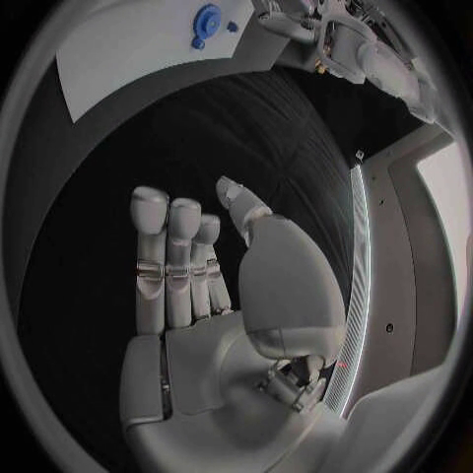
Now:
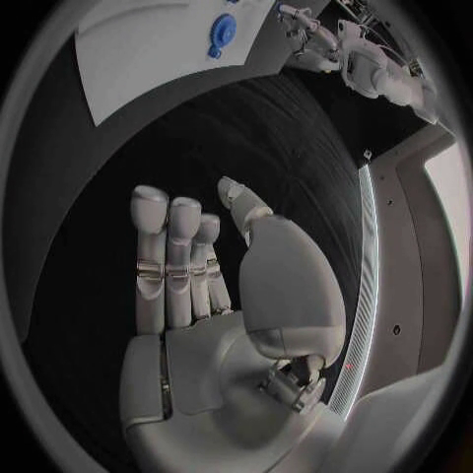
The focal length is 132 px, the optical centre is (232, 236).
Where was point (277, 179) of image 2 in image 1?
[268, 178]
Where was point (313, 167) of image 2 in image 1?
[305, 166]
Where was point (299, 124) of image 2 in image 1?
[291, 124]
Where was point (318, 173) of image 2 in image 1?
[310, 173]
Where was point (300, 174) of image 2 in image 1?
[291, 174]
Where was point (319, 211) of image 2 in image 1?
[311, 211]
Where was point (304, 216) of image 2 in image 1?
[296, 215]
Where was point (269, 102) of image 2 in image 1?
[261, 101]
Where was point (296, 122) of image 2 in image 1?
[288, 122]
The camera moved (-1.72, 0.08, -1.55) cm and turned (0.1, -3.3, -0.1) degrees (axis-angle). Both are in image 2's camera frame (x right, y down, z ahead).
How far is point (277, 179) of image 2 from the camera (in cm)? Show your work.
Match in image 1: (268, 178)
Lens distortion: too large to triangulate
Depth ≈ 82.4 cm
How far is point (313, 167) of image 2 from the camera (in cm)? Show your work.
Match in image 1: (305, 166)
Lens distortion: too large to triangulate
Depth ≈ 109.3 cm
